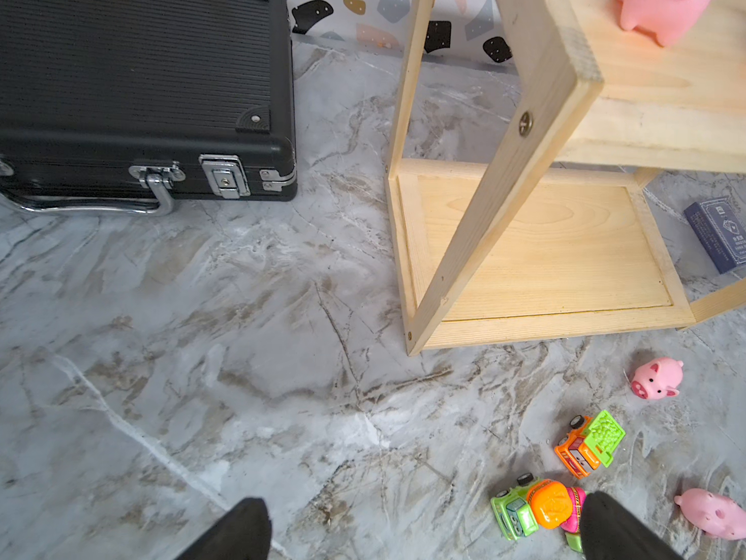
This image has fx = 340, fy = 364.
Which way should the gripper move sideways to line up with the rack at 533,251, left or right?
right
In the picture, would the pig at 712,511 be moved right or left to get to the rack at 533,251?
left
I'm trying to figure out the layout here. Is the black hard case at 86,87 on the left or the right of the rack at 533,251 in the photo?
left
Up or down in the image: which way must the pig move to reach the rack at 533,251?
up
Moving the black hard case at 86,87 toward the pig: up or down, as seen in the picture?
down
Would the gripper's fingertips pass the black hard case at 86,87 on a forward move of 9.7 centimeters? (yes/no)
no
